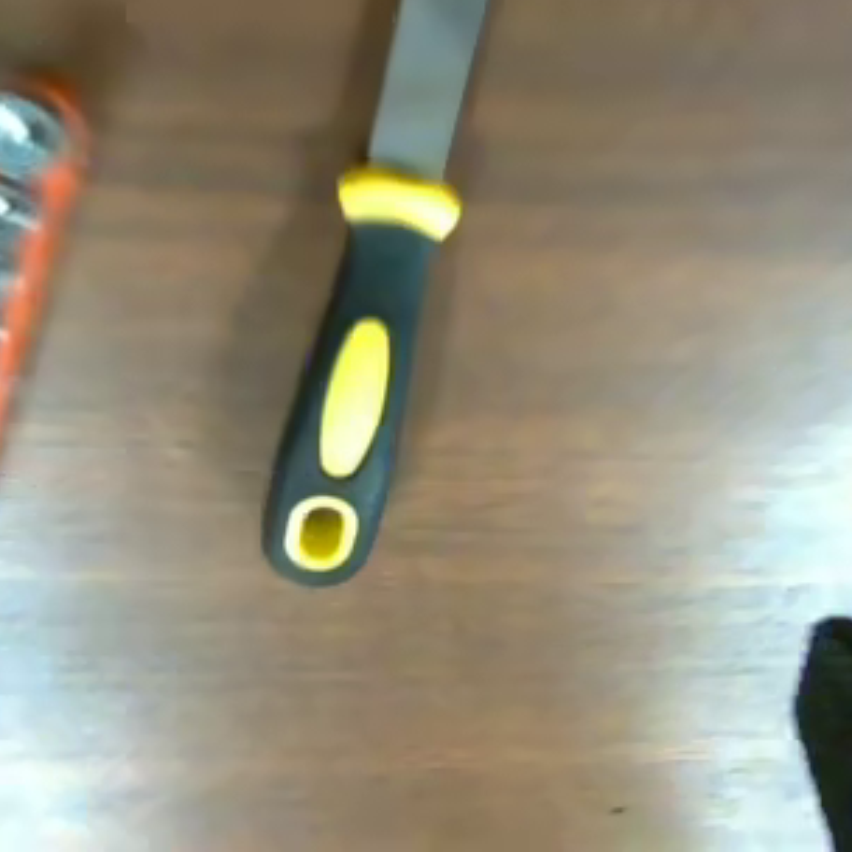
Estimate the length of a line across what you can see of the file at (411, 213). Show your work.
Real span ≈ 2.5 cm
Edges: (339, 197), (456, 224)
Span in pixels = √((456 − 339)² + (224 − 197)²) = 120 px
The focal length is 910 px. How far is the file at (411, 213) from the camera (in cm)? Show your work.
Distance = focal length × real span / span in pixels = 910 × 2.5 / 120 = 19.0 cm
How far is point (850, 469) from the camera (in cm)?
23.8
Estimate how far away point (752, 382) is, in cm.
22.6
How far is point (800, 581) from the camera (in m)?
0.254
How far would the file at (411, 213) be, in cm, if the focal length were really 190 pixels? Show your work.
Distance = focal length × real span / span in pixels = 190 × 2.5 / 120 = 4.0 cm
